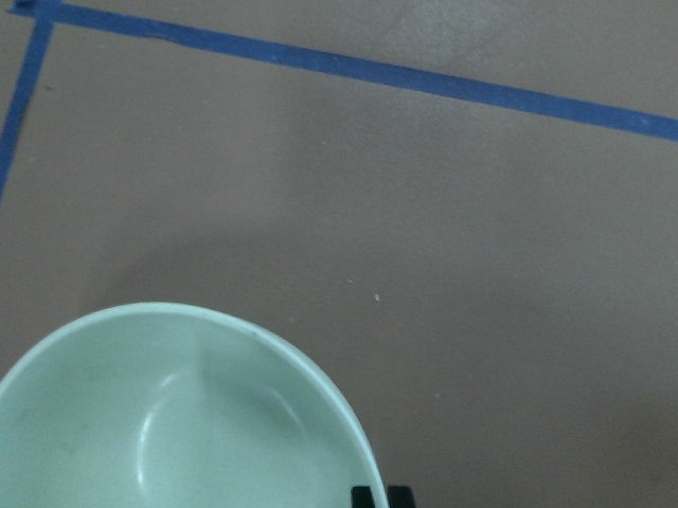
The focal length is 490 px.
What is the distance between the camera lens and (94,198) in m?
0.223

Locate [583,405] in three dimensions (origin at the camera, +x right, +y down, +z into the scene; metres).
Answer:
(0.103, 0.065, 0.207)

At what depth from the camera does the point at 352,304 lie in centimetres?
21.4

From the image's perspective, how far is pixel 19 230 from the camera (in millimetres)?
222

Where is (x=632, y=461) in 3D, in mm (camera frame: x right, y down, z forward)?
(123, 88, 204)

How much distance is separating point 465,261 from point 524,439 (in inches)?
3.11

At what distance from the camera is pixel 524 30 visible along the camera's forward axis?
22.6 centimetres

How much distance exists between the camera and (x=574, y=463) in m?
0.205

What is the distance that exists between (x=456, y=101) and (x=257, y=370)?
147 millimetres

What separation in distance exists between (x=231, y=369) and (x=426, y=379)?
82 mm

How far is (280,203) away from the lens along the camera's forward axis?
0.722ft

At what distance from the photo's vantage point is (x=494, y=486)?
0.672ft

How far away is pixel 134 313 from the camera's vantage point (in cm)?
17.7

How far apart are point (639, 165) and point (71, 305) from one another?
0.260 meters

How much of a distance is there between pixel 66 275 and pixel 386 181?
0.490 feet

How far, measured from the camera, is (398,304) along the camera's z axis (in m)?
0.214

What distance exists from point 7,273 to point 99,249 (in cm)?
4.3

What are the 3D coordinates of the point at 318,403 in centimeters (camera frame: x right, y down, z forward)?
(-0.9, 5.9, 19.0)
